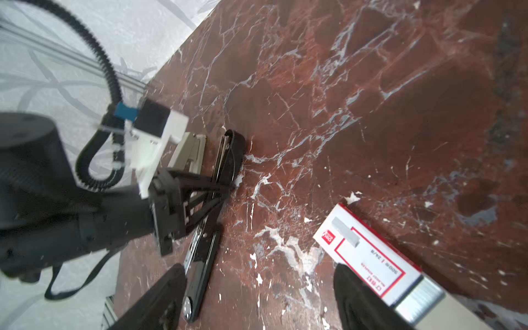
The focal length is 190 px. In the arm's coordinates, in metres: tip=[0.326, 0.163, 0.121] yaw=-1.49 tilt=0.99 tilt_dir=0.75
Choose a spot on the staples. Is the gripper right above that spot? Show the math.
Staples: pixel (368, 254)
Going straight down, the gripper lands at: (332, 247)
Gap right in the picture ≈ 0.029 m
Gap up in the picture ≈ -0.002 m
Picture right, in the arm's axes = (cos(yaw), sin(yaw)) = (cos(-1.49), sin(-1.49)) = (0.081, -0.997)
Picture up, in the arm's axes = (-sin(yaw), cos(yaw)) = (0.997, 0.081)
Move = gap right × picture right + gap up × picture up = 0.029 × (0.081, -0.997) + (-0.002) × (0.997, 0.081) = (0.000, -0.029) m
New position = tip + move = (0.326, 0.163) + (0.000, -0.029) = (0.326, 0.134) m
Length of the move = √(0.000² + (-0.029)²) = 0.029 m
Lined up (within 0.02 m)? 0.029 ≥ 0.02, so no
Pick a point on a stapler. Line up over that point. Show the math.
Stapler: pixel (204, 268)
Going straight down, the gripper lands at: (332, 247)
Gap right in the picture ≈ -0.197 m
Gap up in the picture ≈ -0.045 m
Picture right, in the arm's axes = (cos(yaw), sin(yaw)) = (cos(-1.49), sin(-1.49)) = (0.081, -0.997)
Picture up, in the arm's axes = (-sin(yaw), cos(yaw)) = (0.997, 0.081)
Move = gap right × picture right + gap up × picture up = -0.197 × (0.081, -0.997) + (-0.045) × (0.997, 0.081) = (-0.061, 0.193) m
New position = tip + move = (0.326, 0.163) + (-0.061, 0.193) = (0.265, 0.356) m
Length of the move = √((-0.061)² + 0.193²) = 0.202 m
Lined up already (within 0.02 m)? 0.202 ≥ 0.02, so no
